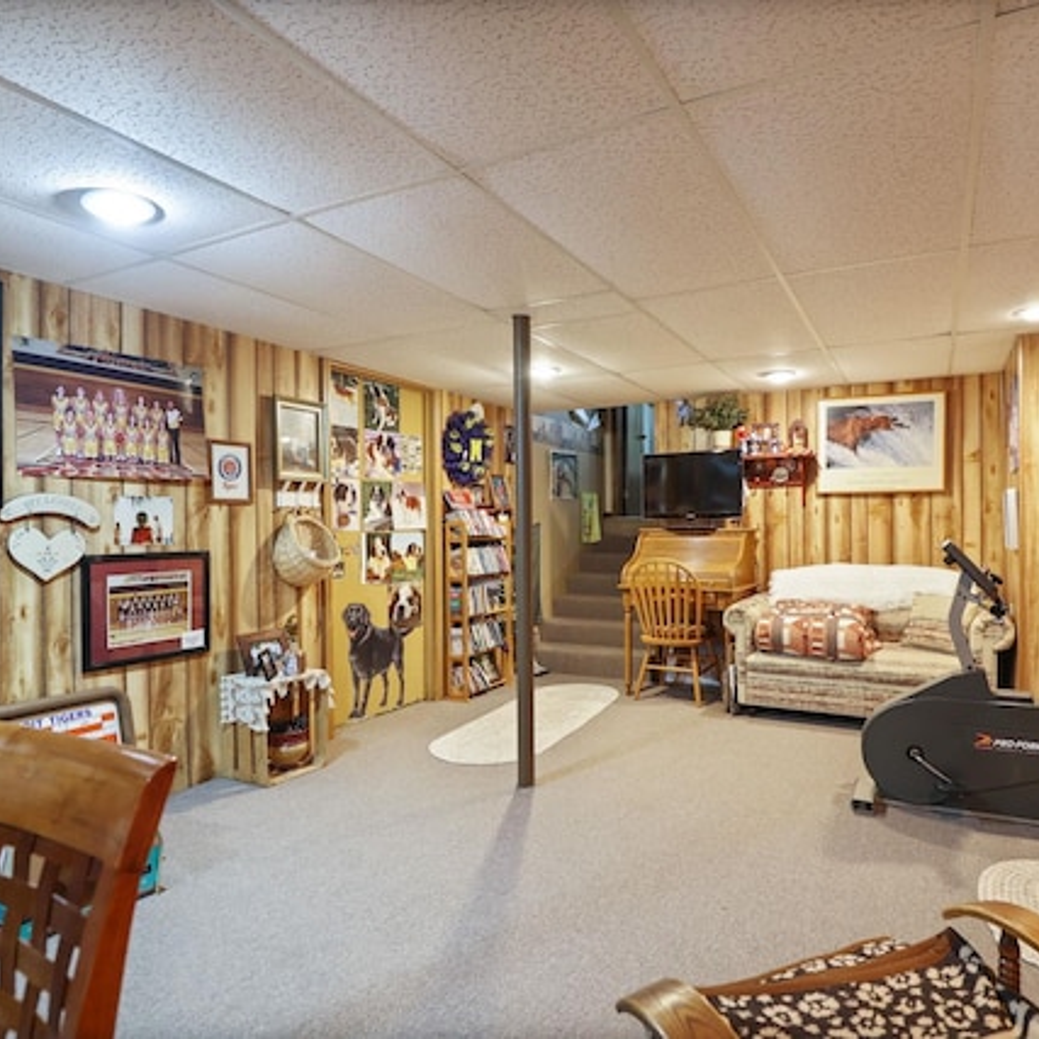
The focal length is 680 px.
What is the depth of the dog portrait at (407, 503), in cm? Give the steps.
Edges: (408, 482), (408, 530)
Physical size ≈ 33.3 cm
Size in the image = 530 − 482 = 48 px
Depth = focal length × physical size / size in the image = 680 × 33.3 / 48 = 471.7 cm
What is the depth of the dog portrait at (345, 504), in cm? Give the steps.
Edges: (344, 480), (346, 530)
Physical size ≈ 31.4 cm
Size in the image = √((346 − 344)² + (530 − 480)²) = 50 px
Depth = focal length × physical size / size in the image = 680 × 31.4 / 50 = 427.0 cm
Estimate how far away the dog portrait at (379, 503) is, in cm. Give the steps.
Edges: (377, 480), (377, 530)
Physical size ≈ 33.2 cm
Size in the image = 530 − 480 = 50 px
Depth = focal length × physical size / size in the image = 680 × 33.2 / 50 = 451.5 cm
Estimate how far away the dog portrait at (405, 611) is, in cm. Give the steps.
Edges: (405, 581), (404, 636)
Physical size ≈ 37.7 cm
Size in the image = √((405 − 404)² + (636 − 581)²) = 55 px
Depth = focal length × physical size / size in the image = 680 × 37.7 / 55 = 466.1 cm
